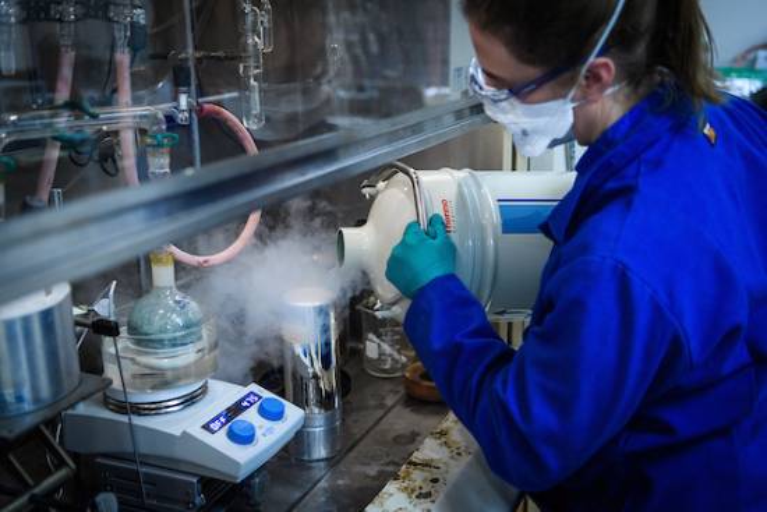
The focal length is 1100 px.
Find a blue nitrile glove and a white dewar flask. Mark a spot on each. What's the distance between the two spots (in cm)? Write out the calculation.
Blue nitrile glove: at (421, 257), depth ≈ 154.2 cm
White dewar flask: at (469, 223), depth ≈ 165.9 cm
Gap in the image plane ≈ 9.1 cm
Depth gap = 165.9 - 154.2 = 11.7 cm
Straight-line distance = sqrt(gap in the image plane^2 + depth gap^2) = sqrt(9.1^2 + 11.7^2) = 14.8 cm
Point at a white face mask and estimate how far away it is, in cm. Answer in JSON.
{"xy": [533, 122], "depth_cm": 149.1}
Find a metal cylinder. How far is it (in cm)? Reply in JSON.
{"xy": [313, 371], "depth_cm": 178.0}
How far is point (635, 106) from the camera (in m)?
1.431
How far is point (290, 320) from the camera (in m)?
1.762
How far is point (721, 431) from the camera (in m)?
1.402
